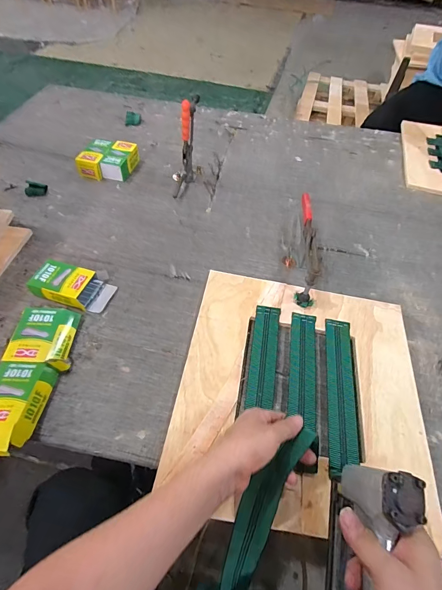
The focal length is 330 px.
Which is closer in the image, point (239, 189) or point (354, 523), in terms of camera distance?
point (354, 523)

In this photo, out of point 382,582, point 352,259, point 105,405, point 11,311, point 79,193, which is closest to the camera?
point 382,582

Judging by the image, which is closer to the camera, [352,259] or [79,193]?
[352,259]

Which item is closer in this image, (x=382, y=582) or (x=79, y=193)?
(x=382, y=582)

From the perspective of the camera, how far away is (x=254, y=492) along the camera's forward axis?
1.435ft

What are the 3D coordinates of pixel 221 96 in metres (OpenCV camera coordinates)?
(0.002, -1.518, 2.501)

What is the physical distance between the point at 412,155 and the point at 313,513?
1.074 m

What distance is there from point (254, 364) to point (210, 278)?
0.708ft

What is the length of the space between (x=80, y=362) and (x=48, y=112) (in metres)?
0.992

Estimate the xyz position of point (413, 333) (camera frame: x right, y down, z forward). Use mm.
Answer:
(387, 78, 658)

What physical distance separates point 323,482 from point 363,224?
64.2 cm

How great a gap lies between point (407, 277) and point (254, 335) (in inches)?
15.82

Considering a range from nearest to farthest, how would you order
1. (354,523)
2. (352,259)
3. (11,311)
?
1. (354,523)
2. (11,311)
3. (352,259)

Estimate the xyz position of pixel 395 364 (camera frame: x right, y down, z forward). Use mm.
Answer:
(319, 126, 596)

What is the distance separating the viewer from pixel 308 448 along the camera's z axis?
1.420 ft

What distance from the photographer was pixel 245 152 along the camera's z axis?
41.19 inches

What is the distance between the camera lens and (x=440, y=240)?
82.8 cm

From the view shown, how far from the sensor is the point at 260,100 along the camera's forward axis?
2437 millimetres

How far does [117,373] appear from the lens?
0.576m

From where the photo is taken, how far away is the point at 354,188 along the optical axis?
954mm

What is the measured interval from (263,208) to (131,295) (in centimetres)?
43.6

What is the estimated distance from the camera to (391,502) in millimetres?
324

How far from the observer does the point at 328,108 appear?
2.222 metres
